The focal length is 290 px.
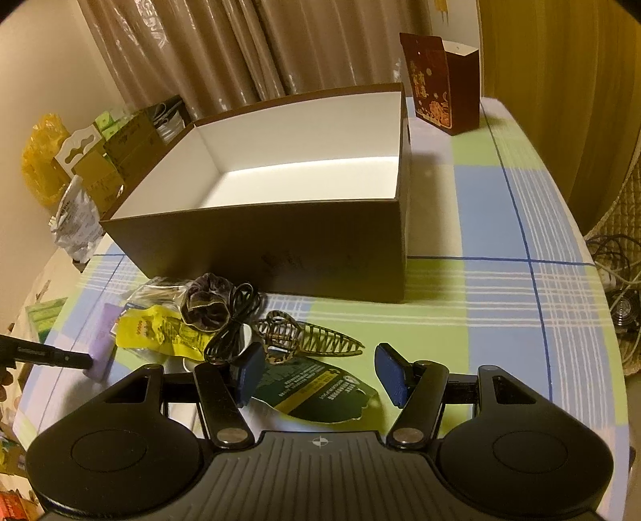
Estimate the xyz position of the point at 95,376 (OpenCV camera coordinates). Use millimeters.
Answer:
(-283, 125, 285)

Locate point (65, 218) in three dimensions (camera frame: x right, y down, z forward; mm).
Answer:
(-1039, -242, 876)

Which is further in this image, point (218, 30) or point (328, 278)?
point (218, 30)

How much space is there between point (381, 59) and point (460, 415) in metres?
1.456

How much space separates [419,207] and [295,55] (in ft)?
4.304

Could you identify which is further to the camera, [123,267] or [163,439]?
[123,267]

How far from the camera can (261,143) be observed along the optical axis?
0.433 m

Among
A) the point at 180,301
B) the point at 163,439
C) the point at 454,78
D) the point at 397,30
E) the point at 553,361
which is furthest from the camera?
the point at 397,30

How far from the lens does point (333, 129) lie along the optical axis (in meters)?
0.386

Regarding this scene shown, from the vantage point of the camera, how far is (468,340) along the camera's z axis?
227mm

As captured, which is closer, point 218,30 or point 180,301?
point 180,301

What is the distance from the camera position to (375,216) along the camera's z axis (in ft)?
0.616

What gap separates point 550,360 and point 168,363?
14.58 inches

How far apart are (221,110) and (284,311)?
156.9 cm

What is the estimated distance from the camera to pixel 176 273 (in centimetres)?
33.1

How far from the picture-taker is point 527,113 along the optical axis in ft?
1.569

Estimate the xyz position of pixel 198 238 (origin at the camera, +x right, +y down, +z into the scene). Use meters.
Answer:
(-0.111, -0.035, 0.256)

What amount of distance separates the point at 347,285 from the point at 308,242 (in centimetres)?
6.0

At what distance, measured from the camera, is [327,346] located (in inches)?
9.90

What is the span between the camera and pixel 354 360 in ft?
0.799

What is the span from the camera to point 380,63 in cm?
111.9

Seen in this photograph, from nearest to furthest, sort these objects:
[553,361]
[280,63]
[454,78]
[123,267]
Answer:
[553,361]
[454,78]
[123,267]
[280,63]

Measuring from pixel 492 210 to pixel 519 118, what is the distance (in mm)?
422
